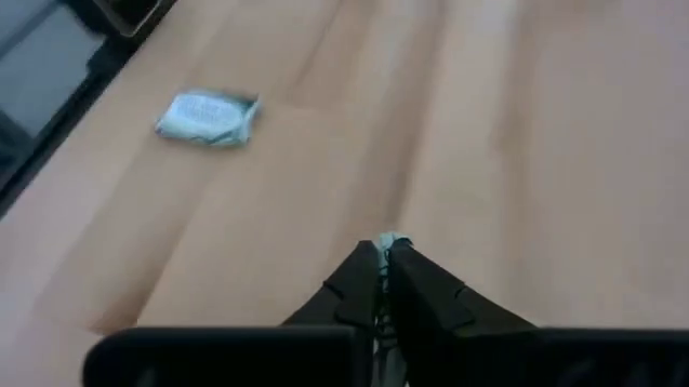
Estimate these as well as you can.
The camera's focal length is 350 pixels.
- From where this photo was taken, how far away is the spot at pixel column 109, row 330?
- It's 14.2 cm away.
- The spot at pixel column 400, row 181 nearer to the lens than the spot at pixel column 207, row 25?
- Yes.
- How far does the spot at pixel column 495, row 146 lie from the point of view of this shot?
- The camera is 17.1 cm from the spot at pixel column 495, row 146.
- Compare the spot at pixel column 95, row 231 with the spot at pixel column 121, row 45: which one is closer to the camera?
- It's the spot at pixel column 95, row 231.
